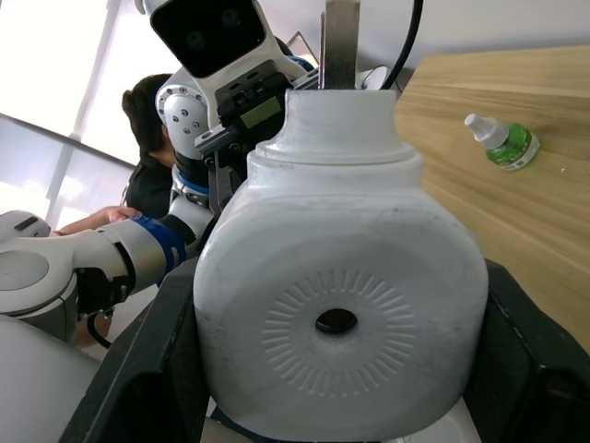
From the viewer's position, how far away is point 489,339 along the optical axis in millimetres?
69

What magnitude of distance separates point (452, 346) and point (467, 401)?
21 millimetres

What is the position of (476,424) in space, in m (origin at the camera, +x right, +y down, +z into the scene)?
(0.038, 0.043, 0.075)

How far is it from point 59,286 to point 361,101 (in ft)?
0.86

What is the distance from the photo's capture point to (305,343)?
2.80 inches

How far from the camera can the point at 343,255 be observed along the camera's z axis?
6.4cm

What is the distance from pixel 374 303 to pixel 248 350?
26 millimetres

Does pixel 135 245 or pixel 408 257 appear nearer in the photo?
pixel 408 257

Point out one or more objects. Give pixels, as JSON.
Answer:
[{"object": "person", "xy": [152, 157]}]

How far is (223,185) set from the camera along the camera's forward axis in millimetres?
175

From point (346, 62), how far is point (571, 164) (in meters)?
0.37

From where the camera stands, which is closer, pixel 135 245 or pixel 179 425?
pixel 179 425

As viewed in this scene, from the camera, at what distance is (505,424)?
0.209 feet

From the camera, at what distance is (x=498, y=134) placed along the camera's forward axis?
0.37 meters

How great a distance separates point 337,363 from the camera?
0.07 meters

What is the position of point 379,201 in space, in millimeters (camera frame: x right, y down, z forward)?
(15, -3, 64)

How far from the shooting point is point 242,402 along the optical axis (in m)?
0.07
